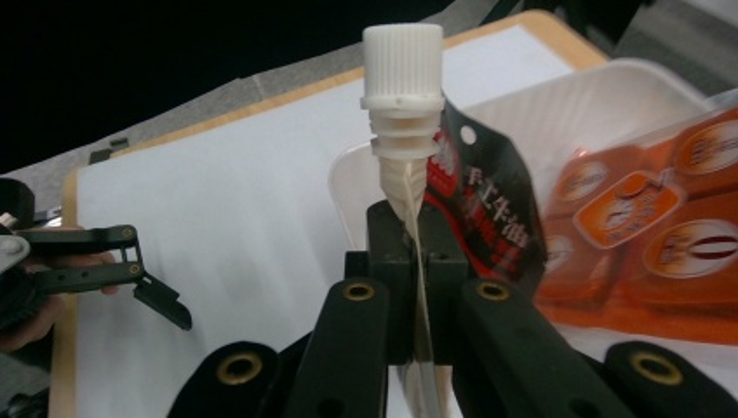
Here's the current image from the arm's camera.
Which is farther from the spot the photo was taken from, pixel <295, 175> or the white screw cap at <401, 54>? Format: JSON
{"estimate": "pixel <295, 175>"}
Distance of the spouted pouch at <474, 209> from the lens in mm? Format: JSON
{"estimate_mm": 171}
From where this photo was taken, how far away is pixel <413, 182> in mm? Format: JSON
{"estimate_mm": 95}
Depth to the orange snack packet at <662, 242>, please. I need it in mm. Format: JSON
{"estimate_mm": 184}
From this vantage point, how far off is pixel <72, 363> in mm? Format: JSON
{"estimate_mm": 271}
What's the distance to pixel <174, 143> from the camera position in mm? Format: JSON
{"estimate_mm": 381}
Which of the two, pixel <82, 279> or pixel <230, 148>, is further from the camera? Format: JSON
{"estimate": "pixel <230, 148>"}
